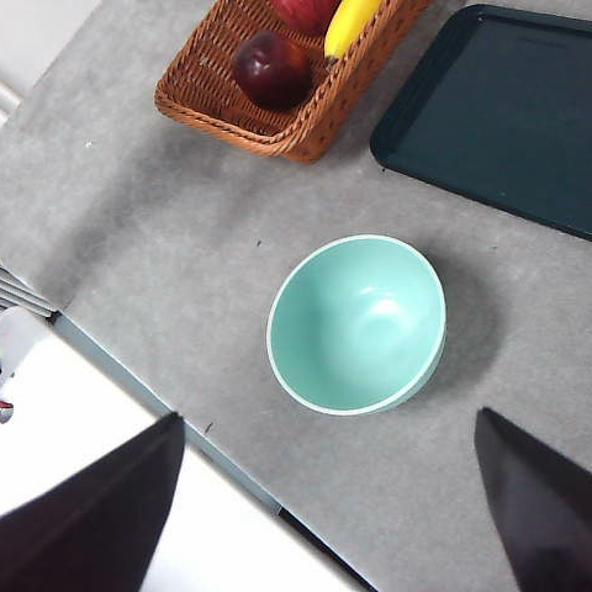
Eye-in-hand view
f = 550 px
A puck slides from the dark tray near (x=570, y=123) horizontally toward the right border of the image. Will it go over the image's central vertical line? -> No.
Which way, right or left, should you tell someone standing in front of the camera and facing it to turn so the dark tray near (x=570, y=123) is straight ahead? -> Left.
